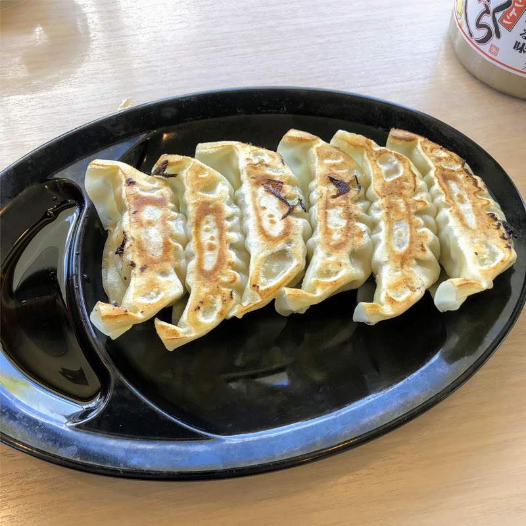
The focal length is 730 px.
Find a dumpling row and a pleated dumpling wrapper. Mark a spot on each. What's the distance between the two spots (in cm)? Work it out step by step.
Dumpling row: pixel (289, 228), depth: about 31.1 cm
Pleated dumpling wrapper: pixel (205, 248), depth: about 30.9 cm
Difference in the image plane: about 3.7 cm
Depth difference = 31.1 - 30.9 = 0.2 cm
Straight-line distance = sqrt(difference in the image plane^2 + depth difference^2) = sqrt(3.7^2 + 0.2^2) = 3.7 cm
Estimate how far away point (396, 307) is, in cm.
29.5
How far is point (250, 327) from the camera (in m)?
0.314
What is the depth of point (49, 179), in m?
0.340
